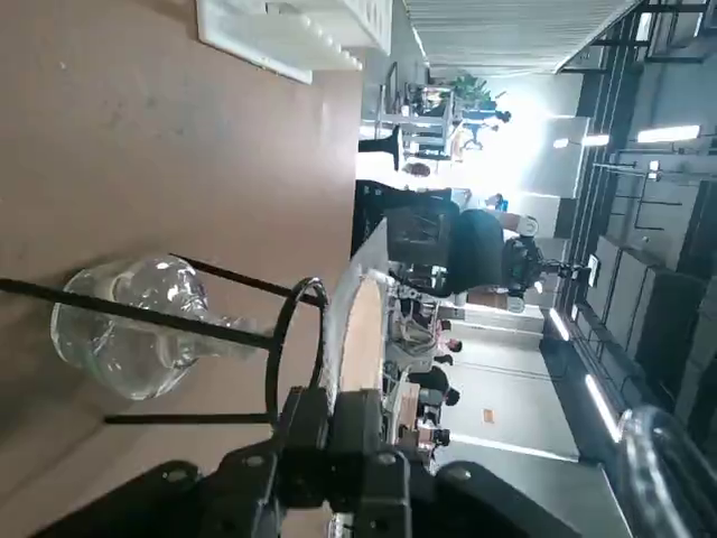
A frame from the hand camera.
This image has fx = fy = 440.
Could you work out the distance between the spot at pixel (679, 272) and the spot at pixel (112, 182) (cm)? Roughly 575.7 cm.
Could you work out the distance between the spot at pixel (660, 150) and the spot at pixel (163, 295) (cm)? Roughly 668.0 cm.
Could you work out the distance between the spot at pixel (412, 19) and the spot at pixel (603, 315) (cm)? Roughly 471.5 cm.
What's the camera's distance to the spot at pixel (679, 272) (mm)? Roughly 4715 mm.
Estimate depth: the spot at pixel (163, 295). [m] Roughly 0.230 m.
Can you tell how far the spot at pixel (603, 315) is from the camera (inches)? Roughly 239.0 in.
